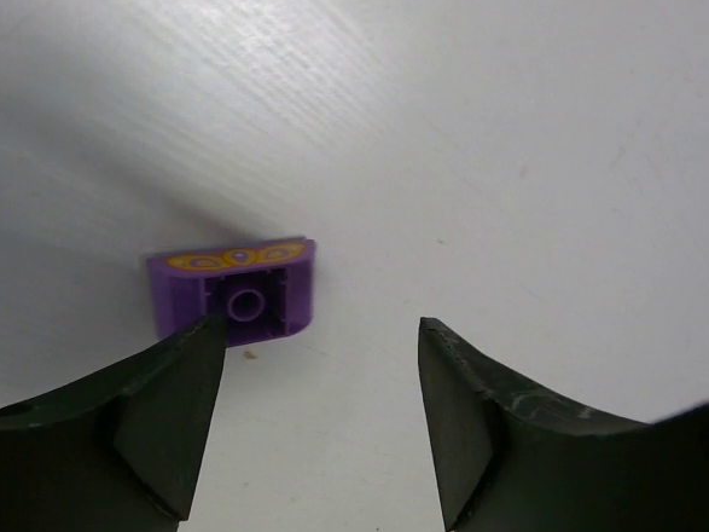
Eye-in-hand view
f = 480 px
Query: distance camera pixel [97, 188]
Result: 152 millimeters
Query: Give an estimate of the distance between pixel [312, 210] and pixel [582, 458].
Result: 152 millimeters
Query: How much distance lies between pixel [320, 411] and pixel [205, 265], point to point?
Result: 110 millimeters
